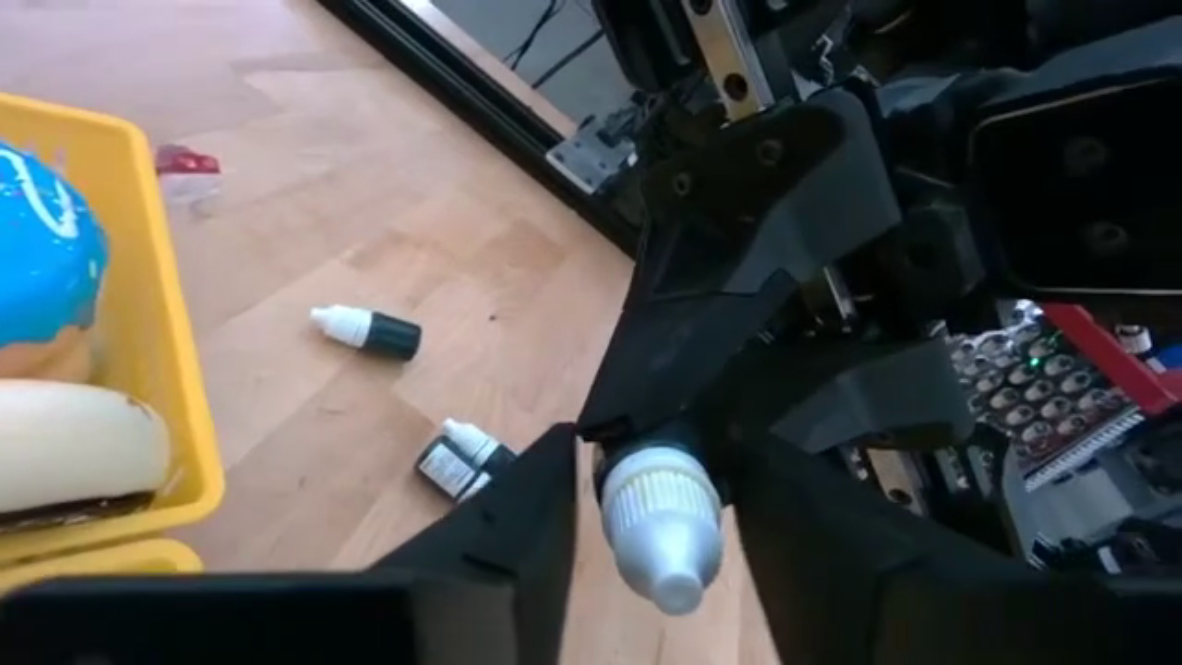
Of the pale roll at 76,453 and the white ribbed cap at 658,521, the shallower in depth is the white ribbed cap.
